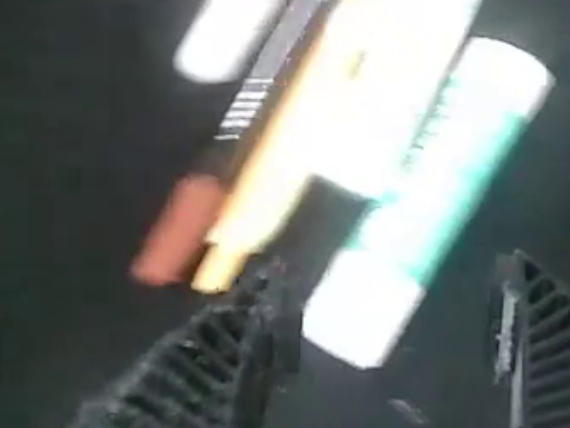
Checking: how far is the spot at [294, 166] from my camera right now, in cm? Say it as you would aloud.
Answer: nineteen centimetres
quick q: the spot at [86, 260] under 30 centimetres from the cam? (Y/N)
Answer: Y
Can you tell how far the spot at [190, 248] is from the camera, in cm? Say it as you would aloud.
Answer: nineteen centimetres
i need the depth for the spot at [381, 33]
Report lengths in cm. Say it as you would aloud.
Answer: nineteen centimetres
